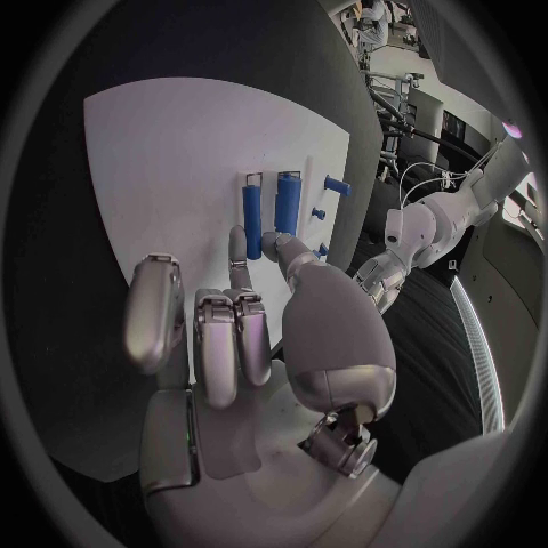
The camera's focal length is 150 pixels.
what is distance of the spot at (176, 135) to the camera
From the viewpoint of this photo, the spot at (176, 135) is 7.8 cm away.
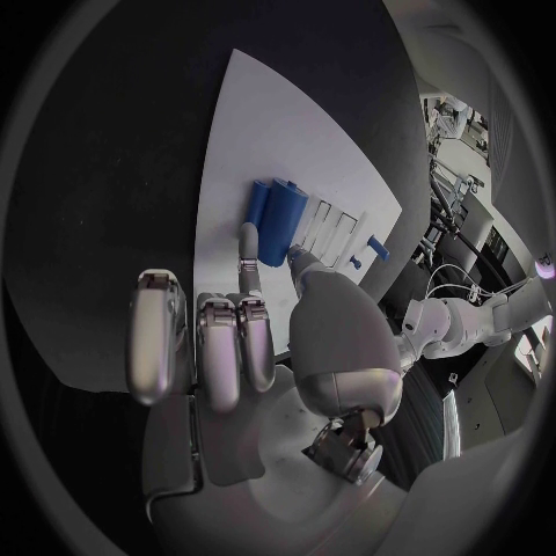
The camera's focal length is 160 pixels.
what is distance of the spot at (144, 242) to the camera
From the viewpoint of this photo, the spot at (144, 242) is 10.6 cm away.
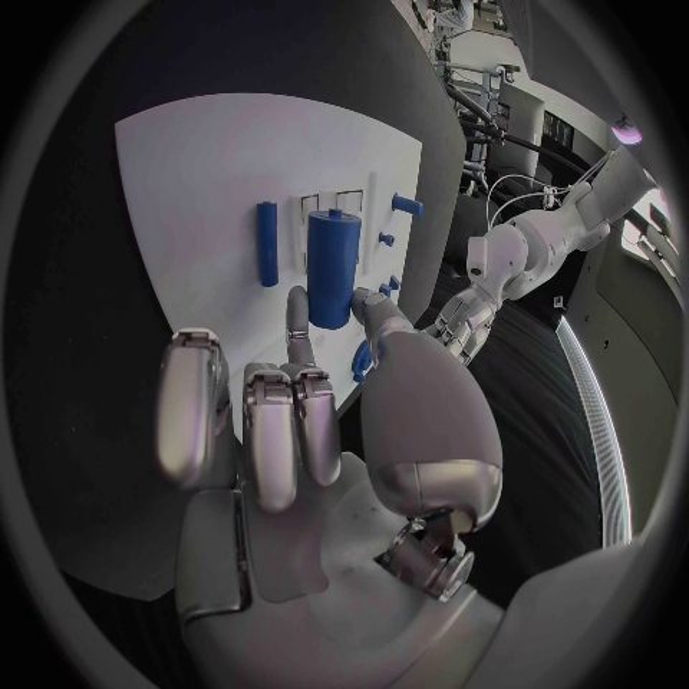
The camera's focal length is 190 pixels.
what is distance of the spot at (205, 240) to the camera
From the viewpoint of this photo, the spot at (205, 240) is 10.0 cm away.
